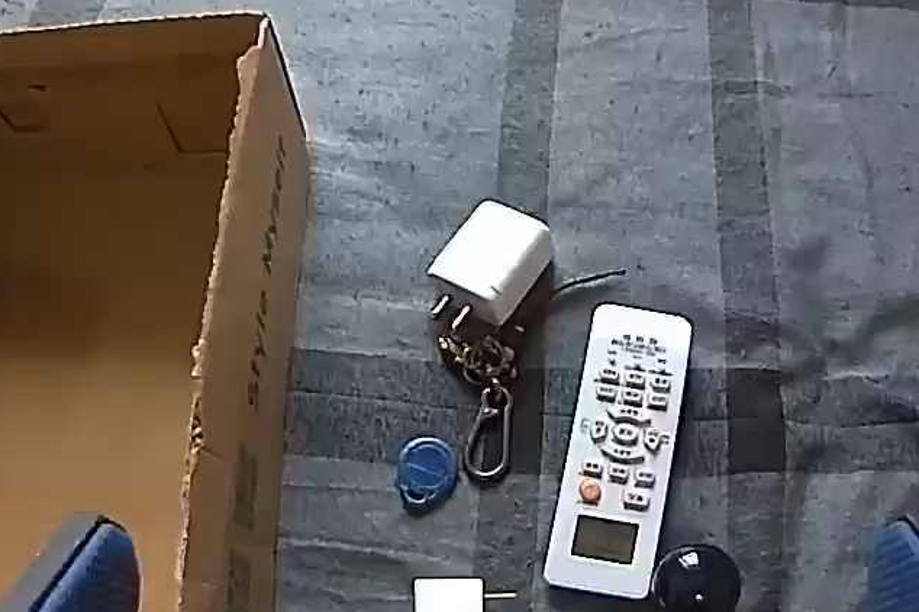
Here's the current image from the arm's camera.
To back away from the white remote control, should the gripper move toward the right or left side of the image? left
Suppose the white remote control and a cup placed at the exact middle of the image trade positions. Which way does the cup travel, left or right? right
